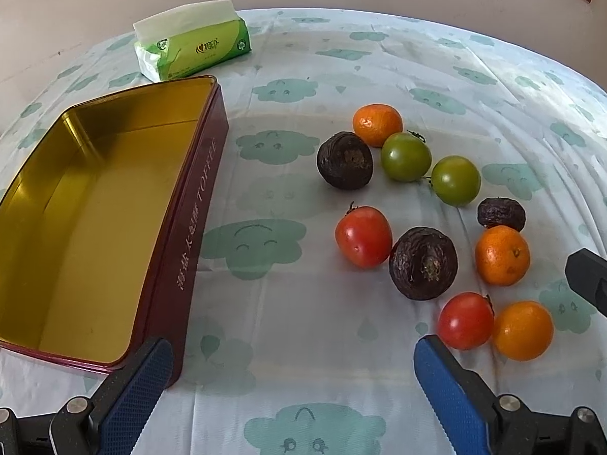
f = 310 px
Pulling the tangerine at <503, 254> toward the side edge of the photo it's farthest from: right or left?
=> left
Counting sideways only, which of the green tissue pack at <181, 41> or the red tomato at <362, 232> sits farther from the left side of the frame?
=> the red tomato
Would the tangerine at <503, 254> have to move leftward in the image to sit directly above or below the green tissue pack at <181, 41>?
=> yes
